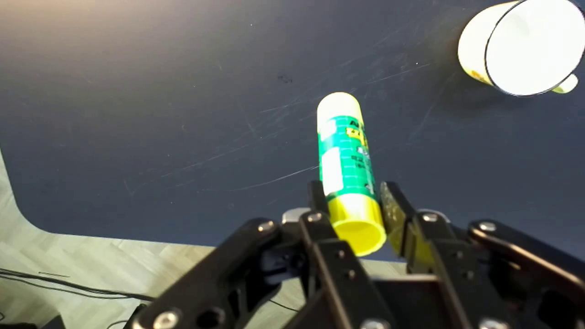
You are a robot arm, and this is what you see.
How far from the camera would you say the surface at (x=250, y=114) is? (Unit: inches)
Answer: 18.1 inches.
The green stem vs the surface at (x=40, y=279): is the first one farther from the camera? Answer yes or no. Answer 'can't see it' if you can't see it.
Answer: can't see it
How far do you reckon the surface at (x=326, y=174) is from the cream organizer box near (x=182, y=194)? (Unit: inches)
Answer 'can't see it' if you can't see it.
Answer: can't see it
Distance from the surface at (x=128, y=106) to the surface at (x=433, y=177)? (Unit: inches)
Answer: 17.3 inches.
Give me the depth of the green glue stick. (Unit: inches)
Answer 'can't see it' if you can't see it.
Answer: 6.7 inches.
